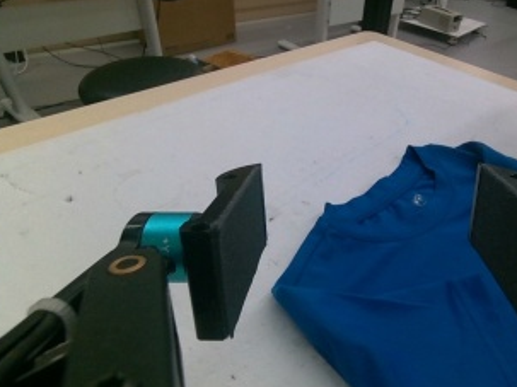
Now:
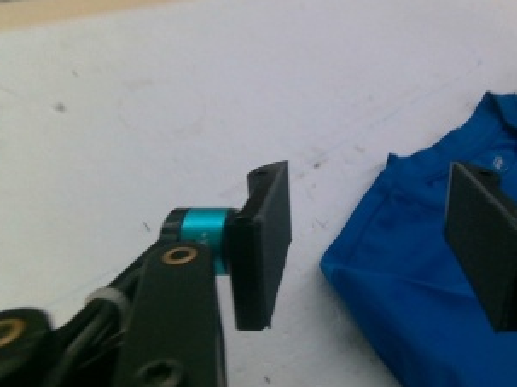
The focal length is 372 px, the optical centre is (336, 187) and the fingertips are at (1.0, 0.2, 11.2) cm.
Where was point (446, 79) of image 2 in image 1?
[378, 139]
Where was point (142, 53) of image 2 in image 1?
[132, 150]
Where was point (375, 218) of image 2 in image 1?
[316, 252]
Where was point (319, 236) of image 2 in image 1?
[273, 271]
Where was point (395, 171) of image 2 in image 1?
[330, 215]
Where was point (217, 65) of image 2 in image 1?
[192, 152]
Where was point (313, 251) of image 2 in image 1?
[267, 282]
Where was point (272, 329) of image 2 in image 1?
[234, 340]
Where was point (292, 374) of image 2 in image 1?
[252, 371]
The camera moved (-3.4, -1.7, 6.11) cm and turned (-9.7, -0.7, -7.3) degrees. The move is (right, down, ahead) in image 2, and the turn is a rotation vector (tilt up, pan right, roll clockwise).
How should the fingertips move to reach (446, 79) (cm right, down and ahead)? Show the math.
Match in image 1: (378, 139)
Lens distortion: small
Corrected for the turn = (378, 139) rotated by (9.7, 0.7, 7.3) degrees = (394, 79)
Disparity in x = 394 - 446 = -52 px
Pixels from centre = 394 - 336 = 58 px
Depth = (focal length * move right - pixels from centre * move ahead) / disparity = (372 * (-3.4) - 58 * 6.11) / (-52) = (-1264.8 - 354.38) / (-52) = -1619.18 / (-52) = 31.1 cm
Right of the camera = (x - centre x) * depth / focal length = (446 - 336) * 31.1 / 372 = 9.2 cm
Down from the camera = (y - centre y) * depth / focal length = (79 - 187) * 31.1 / 372 = -9.0 cm
From the fingertips = (right, down, depth) - fingertips = (9.2, -9.0, 31.1) - (1.0, 0.2, 11.2) = (8.2, -9.2, 19.9) cm
Is that point where the fingertips would close? no
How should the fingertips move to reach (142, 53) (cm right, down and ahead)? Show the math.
Match in image 1: (132, 150)
Lens distortion: small
Corrected for the turn = (132, 150) rotated by (9.7, 0.7, 7.3) degrees = (141, 59)
Disparity in y = 59 - 53 = 6 px, too small to triangulate
Depth by eye ≈ 25.7 cm
Right of the camera ≈ -13.5 cm
Down from the camera ≈ -9.4 cm
From the fingertips = (right, down, depth) - fingertips = (-13.5, -9.4, 25.7) - (1.0, 0.2, 11.2) = (-14.5, -9.6, 14.5) cm
Is that point where the fingertips would close? no
